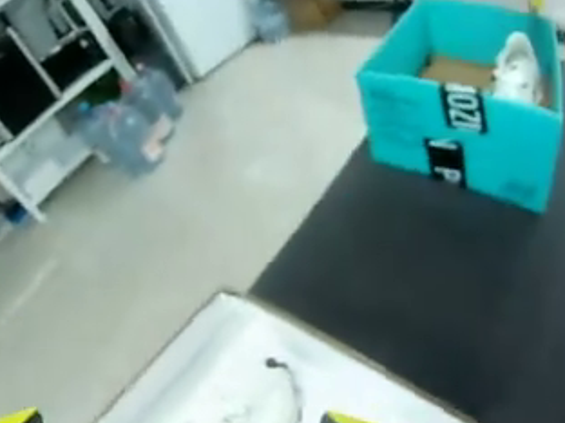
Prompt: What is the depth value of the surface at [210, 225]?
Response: Approximately 1.76 m

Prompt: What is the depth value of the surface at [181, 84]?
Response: Approximately 3.00 m

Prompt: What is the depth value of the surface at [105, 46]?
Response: Approximately 2.29 m

